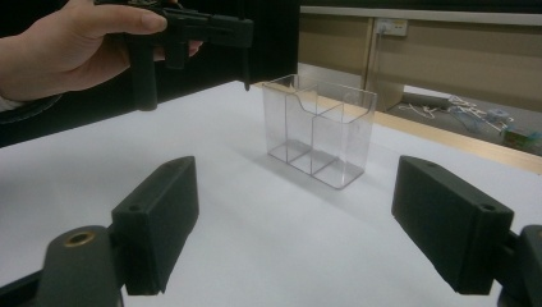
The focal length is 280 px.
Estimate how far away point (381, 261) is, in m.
0.240
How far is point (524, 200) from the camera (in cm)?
29.6
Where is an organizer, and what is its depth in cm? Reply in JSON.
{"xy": [331, 105], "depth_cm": 35.1}
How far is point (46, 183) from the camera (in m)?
0.352
